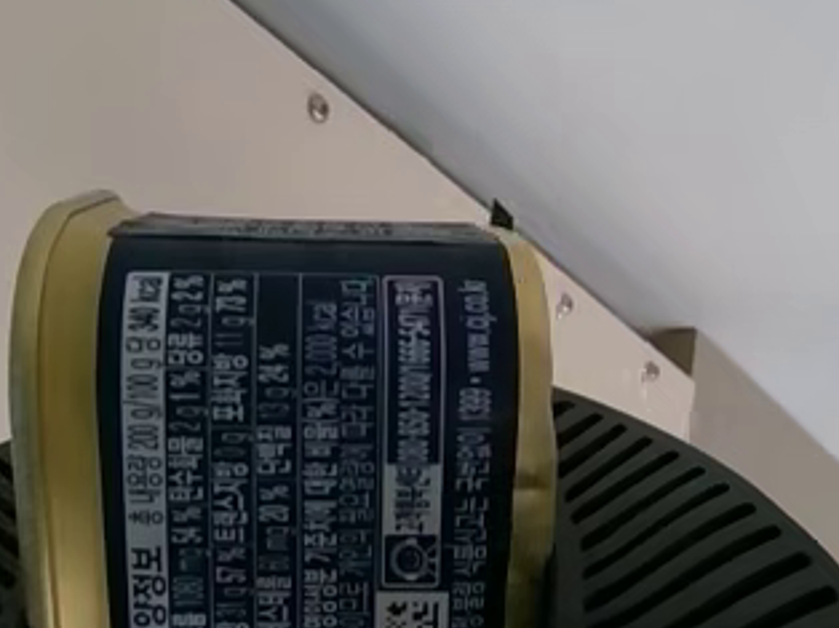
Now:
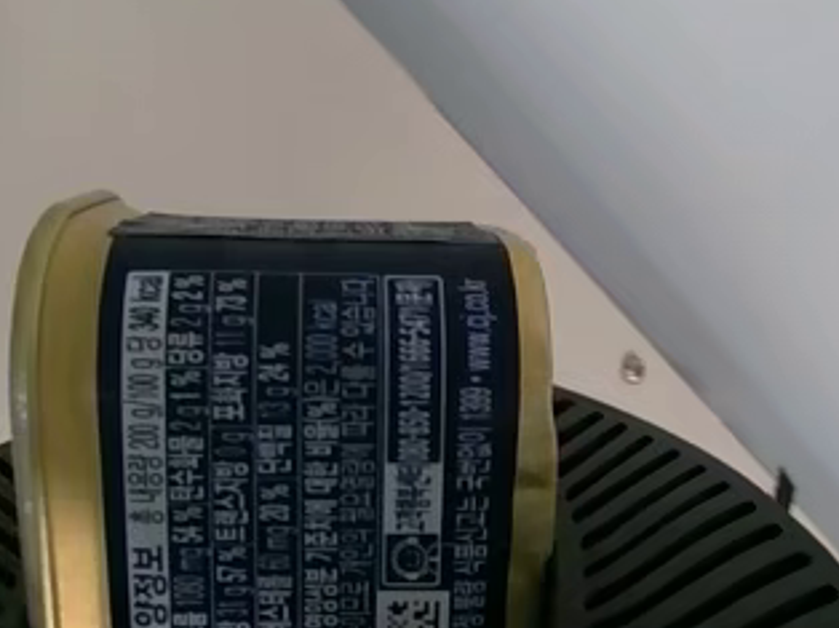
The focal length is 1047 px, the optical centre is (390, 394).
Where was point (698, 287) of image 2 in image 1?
[394, 39]
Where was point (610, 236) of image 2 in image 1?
out of view
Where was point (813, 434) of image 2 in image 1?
[532, 171]
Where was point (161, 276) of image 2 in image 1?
on the gripper
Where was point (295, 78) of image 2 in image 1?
out of view
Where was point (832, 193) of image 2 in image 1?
out of view
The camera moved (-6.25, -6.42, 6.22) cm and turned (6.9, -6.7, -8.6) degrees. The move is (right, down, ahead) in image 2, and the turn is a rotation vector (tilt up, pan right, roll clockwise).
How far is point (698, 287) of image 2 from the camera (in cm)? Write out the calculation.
Same point in image 1: (394, 39)
Lens distortion: small
With the camera's turn undone = (394, 39) rotated by (-6.9, 6.7, 8.6) degrees = (557, 185)
Shift in x = 557 - 698 = -141 px
Pixels from centre = 557 - 390 = 167 px
Depth = (focal length * move right - pixels from centre * move ahead) / shift = (1047 * (-6.25) - 167 * 6.22) / (-141) = (-6543.75 - 1038.74) / (-141) = -7582.49 / (-141) = 53.8 cm
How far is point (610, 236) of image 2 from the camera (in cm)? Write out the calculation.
Same point in image 1: out of view, so can't triangulate
Depth ~ 51.8 cm
